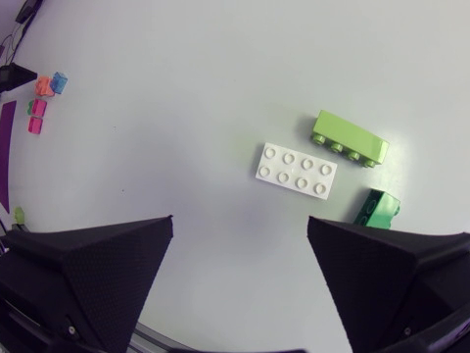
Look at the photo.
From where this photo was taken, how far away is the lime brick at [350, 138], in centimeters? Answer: Roughly 15.7 centimeters.
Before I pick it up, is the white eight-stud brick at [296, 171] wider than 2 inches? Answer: No
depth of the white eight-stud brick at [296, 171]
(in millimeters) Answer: Its depth is about 177 millimeters.
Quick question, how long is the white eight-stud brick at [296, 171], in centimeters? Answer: That's around 6.3 centimeters.
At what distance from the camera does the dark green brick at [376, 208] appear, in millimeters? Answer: Approximately 150 millimeters.
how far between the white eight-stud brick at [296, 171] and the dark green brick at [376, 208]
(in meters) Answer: Roughly 0.073 meters in a straight line.
